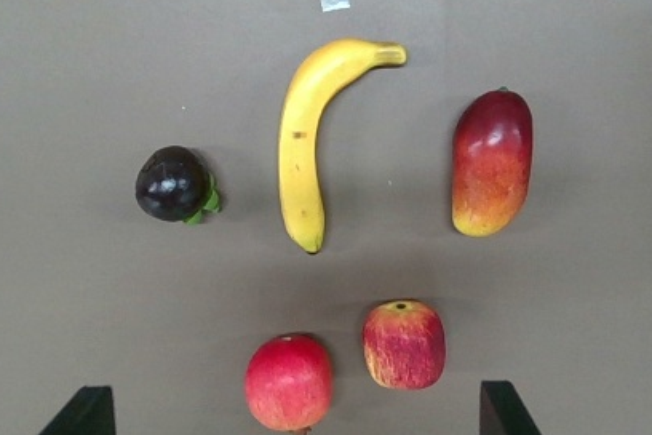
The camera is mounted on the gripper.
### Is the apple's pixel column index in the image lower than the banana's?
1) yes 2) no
2) no

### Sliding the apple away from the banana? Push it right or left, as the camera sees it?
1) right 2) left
1) right

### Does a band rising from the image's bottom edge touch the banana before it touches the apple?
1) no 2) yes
1) no

